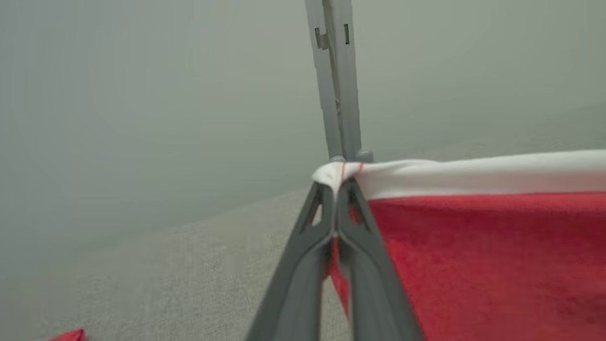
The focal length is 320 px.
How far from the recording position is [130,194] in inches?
23.43

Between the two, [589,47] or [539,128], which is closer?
[539,128]

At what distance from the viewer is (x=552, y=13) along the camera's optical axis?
25.16 inches

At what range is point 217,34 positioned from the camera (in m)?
0.510

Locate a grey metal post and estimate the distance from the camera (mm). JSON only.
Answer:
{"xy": [336, 45], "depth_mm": 565}

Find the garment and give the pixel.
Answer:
(547,280)

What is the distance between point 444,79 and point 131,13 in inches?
23.00

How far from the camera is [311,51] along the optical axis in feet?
1.831

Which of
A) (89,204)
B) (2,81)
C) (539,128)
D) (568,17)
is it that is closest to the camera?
(539,128)

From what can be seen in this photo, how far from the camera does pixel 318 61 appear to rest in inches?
22.41

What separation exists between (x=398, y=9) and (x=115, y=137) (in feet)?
1.784

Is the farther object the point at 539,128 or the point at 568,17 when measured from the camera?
the point at 568,17

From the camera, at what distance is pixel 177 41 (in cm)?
50.1

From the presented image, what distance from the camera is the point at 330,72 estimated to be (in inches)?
23.05

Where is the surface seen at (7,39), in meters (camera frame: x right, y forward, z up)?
(-0.413, 0.447, 0.183)

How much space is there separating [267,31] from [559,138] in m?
0.455

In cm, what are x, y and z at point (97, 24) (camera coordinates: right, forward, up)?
(-29.6, 46.6, 21.2)

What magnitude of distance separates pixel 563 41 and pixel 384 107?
18.87 inches

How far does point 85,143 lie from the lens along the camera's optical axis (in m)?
0.535
